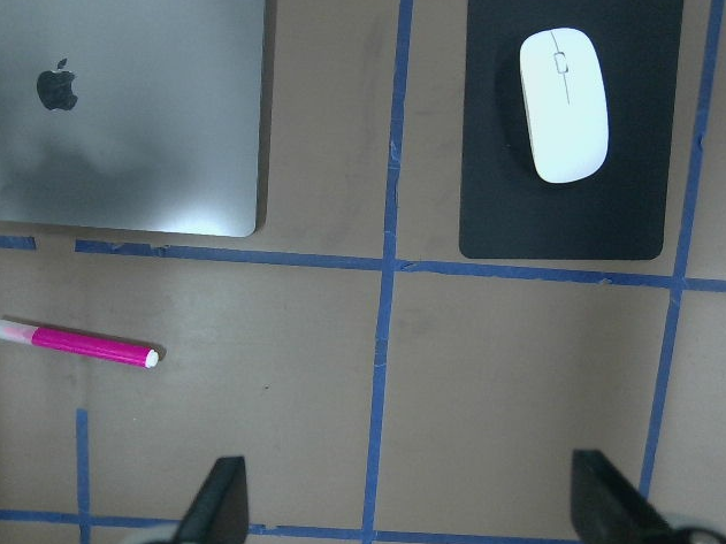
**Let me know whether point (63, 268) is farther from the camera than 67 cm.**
no

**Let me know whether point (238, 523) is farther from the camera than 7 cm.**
yes

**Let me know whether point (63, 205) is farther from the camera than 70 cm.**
no

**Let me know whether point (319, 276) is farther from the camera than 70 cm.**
no

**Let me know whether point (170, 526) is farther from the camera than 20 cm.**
yes

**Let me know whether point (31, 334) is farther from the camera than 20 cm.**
yes

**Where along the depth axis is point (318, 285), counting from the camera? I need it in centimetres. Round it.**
43

